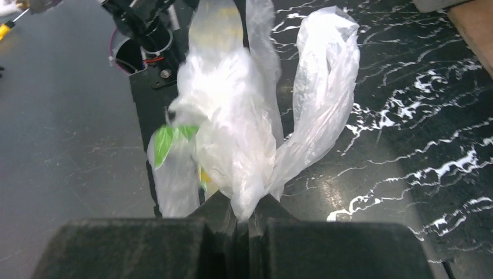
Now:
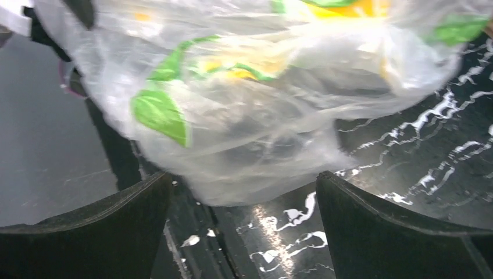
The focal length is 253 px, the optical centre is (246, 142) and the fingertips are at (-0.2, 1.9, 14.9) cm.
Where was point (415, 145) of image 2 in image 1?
[435, 189]
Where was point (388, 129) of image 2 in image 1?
[413, 170]
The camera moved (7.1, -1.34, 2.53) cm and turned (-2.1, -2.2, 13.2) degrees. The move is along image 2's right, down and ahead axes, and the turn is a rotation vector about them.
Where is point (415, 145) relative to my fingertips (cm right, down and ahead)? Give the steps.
In image 1: (435, 189)
Lens distortion: small
Corrected for the turn = (435, 189) rotated by (2.1, 2.2, -13.2) degrees = (455, 134)
Parallax in x = 455 − 415 = 40 px
Pixels from centre = 455 − 246 = 209 px
Depth = (focal length × move right − pixels from centre × move ahead) / parallax = (253 × 7.1 − 209 × 2.53) / 40 = (1796.3 − 528.77) / 40 = 1267.53 / 40 = 31.7 cm
Right of the camera ≈ 21.4 cm
Down from the camera ≈ 0.4 cm
Offset = (right, down, depth) − fingertips = (21.4, 0.4, 31.7) − (-0.2, 1.9, 14.9) = (21.6, -1.5, 16.8) cm
If I closed now, would that point be between the fingertips? no
